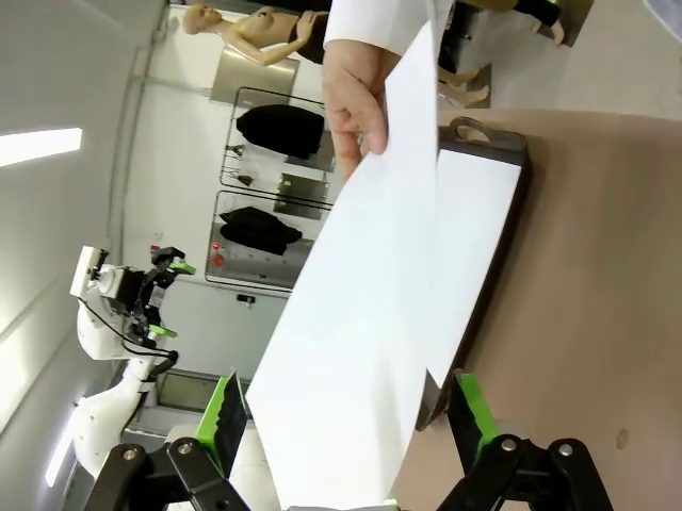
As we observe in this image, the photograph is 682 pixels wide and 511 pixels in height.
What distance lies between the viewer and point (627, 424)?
215 mm

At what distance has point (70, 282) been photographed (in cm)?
280.7

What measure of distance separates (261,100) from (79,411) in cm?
389.0

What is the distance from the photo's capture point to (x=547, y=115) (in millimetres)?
353

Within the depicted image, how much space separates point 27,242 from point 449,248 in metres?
2.813

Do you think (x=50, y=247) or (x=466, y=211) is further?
(x=50, y=247)

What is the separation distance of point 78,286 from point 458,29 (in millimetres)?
2763

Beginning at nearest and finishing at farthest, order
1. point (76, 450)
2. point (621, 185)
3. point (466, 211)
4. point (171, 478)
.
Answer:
1. point (171, 478)
2. point (621, 185)
3. point (466, 211)
4. point (76, 450)

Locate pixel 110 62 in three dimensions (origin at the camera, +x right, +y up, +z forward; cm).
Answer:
(-216.5, 191.0, 273.2)

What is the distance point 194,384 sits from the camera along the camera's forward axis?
4798 millimetres

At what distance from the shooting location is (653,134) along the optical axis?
22.0cm

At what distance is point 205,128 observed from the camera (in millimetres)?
3856

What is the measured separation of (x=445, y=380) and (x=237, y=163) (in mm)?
3980

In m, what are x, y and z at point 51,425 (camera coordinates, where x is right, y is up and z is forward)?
(-2.456, -1.326, 2.361)

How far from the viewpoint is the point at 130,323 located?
1.800 feet

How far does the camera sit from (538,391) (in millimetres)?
320

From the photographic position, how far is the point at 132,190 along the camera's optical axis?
386.9 cm

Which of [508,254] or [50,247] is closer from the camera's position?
[508,254]

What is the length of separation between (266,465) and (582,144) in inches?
30.57

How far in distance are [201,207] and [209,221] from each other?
7.55 inches

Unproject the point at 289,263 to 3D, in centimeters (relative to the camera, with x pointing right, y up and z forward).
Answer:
(-65.1, 5.2, 458.8)

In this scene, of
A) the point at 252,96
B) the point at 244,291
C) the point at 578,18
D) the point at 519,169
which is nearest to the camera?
the point at 519,169

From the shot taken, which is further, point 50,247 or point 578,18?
point 50,247
